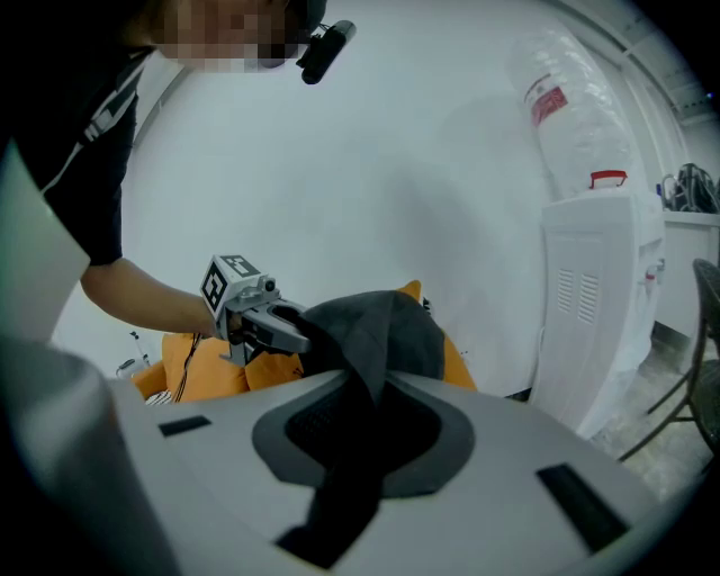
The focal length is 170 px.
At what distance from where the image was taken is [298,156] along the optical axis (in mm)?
483

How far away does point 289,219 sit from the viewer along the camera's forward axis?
1.771 ft

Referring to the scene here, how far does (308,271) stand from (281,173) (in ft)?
1.223

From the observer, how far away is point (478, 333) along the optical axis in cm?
48.7

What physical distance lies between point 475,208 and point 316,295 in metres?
0.571

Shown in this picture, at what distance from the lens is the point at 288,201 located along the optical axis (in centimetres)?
52.7

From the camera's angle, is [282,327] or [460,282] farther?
[460,282]

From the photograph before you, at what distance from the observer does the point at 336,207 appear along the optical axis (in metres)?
0.500

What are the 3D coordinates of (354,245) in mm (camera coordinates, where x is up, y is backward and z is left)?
(129, -516, 27)

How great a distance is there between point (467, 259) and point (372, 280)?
0.291 meters

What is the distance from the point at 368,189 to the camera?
1.535 ft

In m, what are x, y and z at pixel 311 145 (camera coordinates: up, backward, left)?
(0.483, -0.466, 0.179)

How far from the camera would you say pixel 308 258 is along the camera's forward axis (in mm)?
556

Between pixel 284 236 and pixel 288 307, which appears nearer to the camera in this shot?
pixel 288 307

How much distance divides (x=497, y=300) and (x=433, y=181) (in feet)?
1.344

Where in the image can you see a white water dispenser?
(596, 293)

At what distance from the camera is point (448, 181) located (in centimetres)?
41.3

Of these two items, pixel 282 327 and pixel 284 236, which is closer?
pixel 282 327
